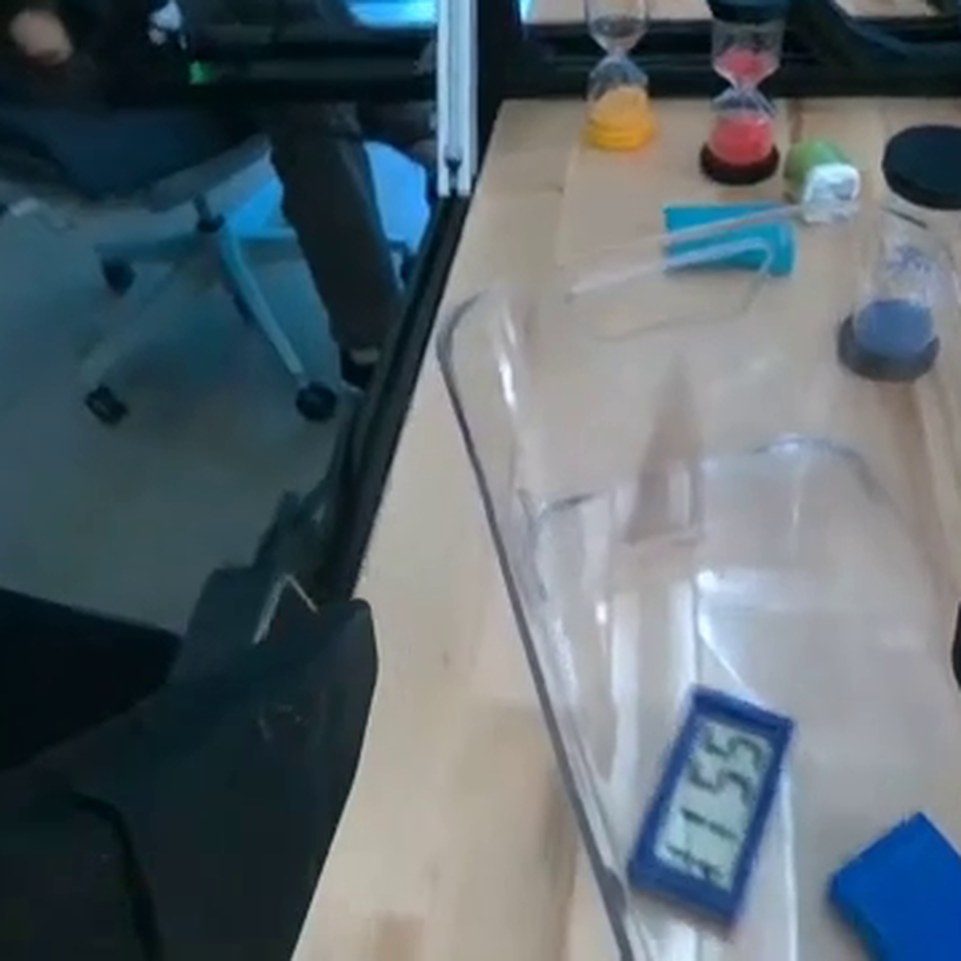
With the camera looking straight north, which compass direction, west or east, leads from the small blue block @ (x=908, y=892) toward the blue rectangle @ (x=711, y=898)?

west

If you traced a finger across the picture starting from its left side, would it hit the small blue block @ (x=908, y=892) after the blue rectangle?

yes

